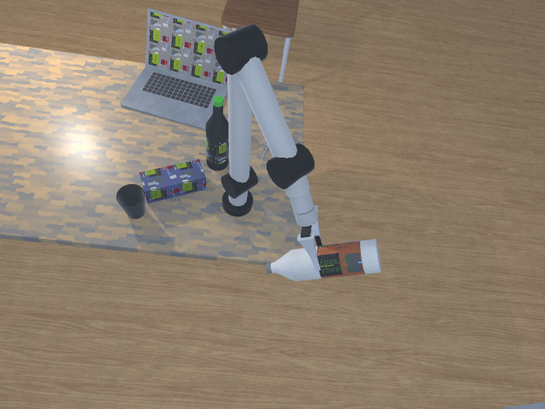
What's the z-distance of the cup at 131,198 from the camera in metres?
=> Approximately 1.24 m
Find the depth of the point at 305,267. Give it in metres.
=> Approximately 1.04 m
Need the closer of the box at 173,181 and the bottle at 329,262 to the camera.
=> The bottle
Find the depth of the point at 161,49. Give it in metres.
=> Approximately 1.54 m
Estimate how far from the lens the point at 194,100 is. Give it in metres.
=> Approximately 1.52 m
Given the point at 175,86 and the point at 285,78, return the one farther from the camera.
=> The point at 285,78
Along the viewing direction, how far away is the point at 164,186 in metres?
=> Approximately 1.23 m
Could you estimate how far the point at 278,280 is from the camera in metres?
=> Approximately 1.98 m
